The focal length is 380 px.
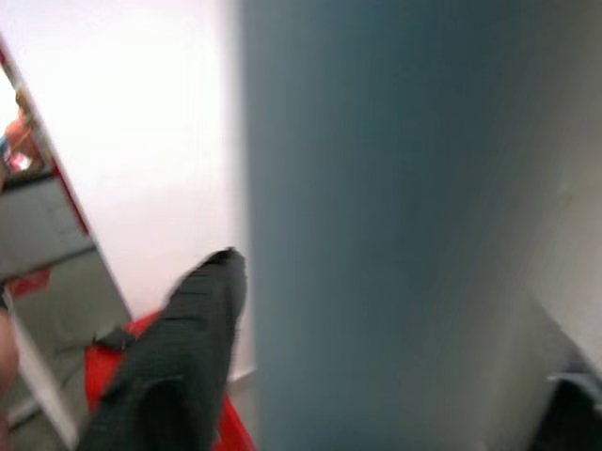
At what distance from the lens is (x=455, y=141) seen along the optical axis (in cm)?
6.2

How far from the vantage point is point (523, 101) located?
0.065 metres

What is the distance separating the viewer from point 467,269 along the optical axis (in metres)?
0.062

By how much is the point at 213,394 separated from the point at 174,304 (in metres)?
0.019

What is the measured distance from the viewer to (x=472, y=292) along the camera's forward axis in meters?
0.062

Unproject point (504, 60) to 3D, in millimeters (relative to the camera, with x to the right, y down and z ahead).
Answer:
(32, -26, 62)

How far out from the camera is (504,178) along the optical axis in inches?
2.46

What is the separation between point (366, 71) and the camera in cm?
6.8

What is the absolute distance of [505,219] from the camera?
6.3 centimetres

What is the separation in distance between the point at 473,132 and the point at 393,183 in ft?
0.049

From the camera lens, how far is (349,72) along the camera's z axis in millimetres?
73

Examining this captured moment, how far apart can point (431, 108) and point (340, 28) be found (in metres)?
0.029

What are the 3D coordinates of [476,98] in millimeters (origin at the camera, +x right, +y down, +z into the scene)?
(27, -19, 61)

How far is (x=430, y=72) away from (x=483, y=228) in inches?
1.05

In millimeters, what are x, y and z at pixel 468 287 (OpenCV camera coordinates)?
(27, 11, 62)

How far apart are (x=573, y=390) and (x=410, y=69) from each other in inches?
2.32

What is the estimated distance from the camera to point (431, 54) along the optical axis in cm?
6.0
